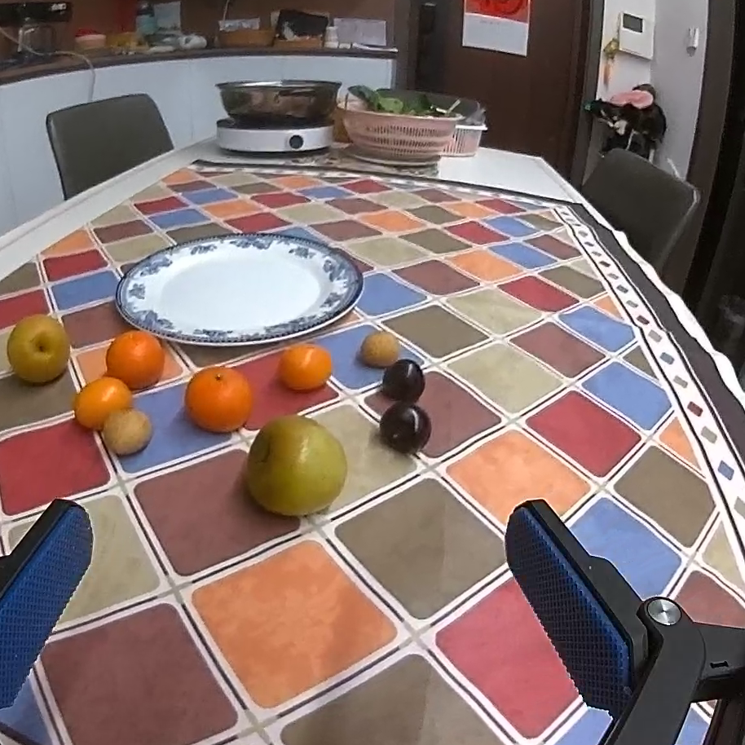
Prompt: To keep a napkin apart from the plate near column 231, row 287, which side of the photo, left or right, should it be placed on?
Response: right

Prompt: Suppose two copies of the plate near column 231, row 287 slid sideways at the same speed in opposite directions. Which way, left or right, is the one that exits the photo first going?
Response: left

